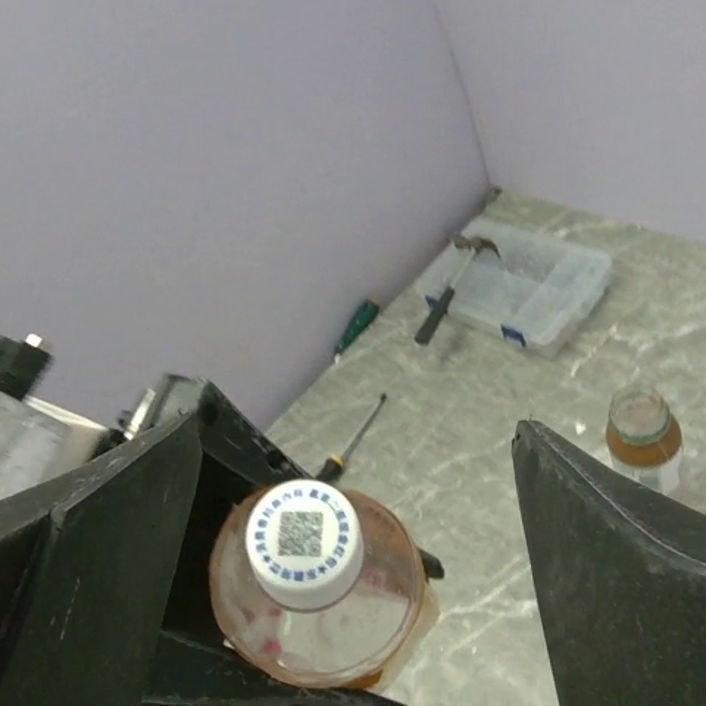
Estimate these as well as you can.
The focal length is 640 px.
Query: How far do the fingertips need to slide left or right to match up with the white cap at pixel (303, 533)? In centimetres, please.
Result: Left 1.3 cm
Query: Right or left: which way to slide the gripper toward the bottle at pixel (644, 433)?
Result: Right
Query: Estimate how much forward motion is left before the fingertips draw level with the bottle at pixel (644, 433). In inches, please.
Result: 6.3 in
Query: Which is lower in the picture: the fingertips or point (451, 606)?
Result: Point (451, 606)
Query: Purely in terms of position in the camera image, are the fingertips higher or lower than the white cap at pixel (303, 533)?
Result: Higher
